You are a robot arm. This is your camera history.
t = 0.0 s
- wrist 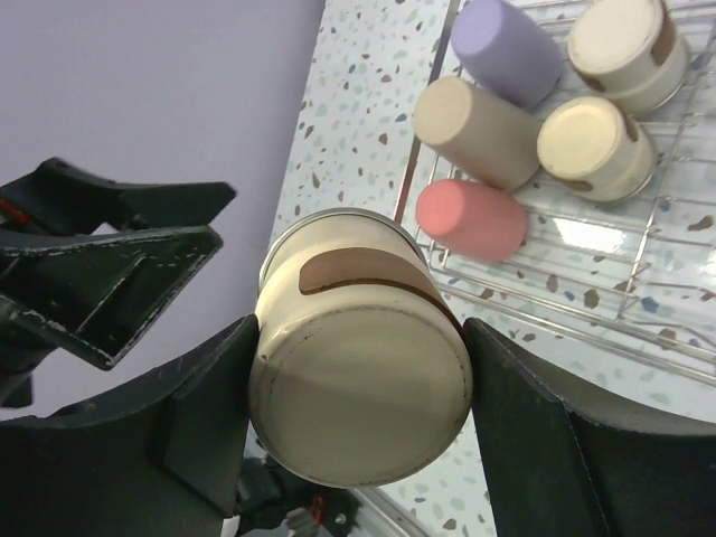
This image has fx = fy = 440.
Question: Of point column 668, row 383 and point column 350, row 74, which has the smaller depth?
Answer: point column 668, row 383

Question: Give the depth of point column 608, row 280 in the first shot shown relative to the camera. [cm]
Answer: 42.0 cm

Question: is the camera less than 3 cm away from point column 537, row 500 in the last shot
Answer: no

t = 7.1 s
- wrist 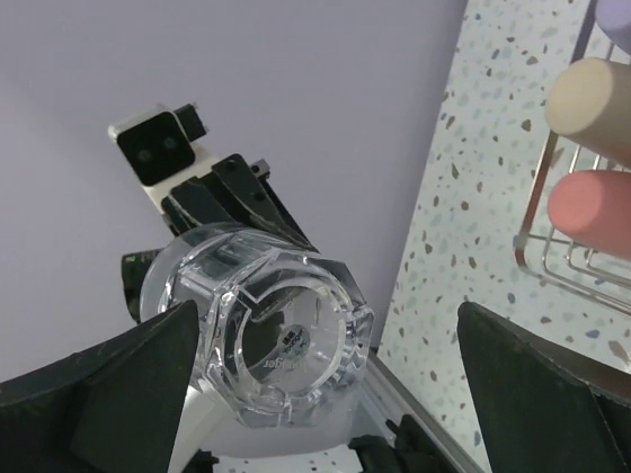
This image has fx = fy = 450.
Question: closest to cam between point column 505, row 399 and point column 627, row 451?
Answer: point column 627, row 451

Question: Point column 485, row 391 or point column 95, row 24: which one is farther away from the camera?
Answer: point column 95, row 24

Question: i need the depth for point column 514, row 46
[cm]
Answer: 62.7 cm

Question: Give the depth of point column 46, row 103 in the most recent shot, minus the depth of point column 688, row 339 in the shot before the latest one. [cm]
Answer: 25.3 cm

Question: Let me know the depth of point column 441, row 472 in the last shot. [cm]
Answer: 62.5 cm

